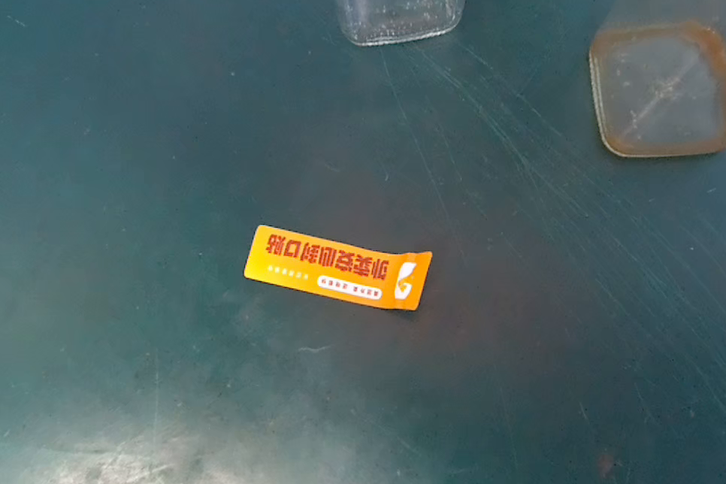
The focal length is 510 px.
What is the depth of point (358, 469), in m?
0.189
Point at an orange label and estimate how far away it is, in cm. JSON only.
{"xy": [345, 272], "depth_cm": 20.4}
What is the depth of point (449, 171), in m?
0.212
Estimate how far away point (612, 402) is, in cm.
18.9
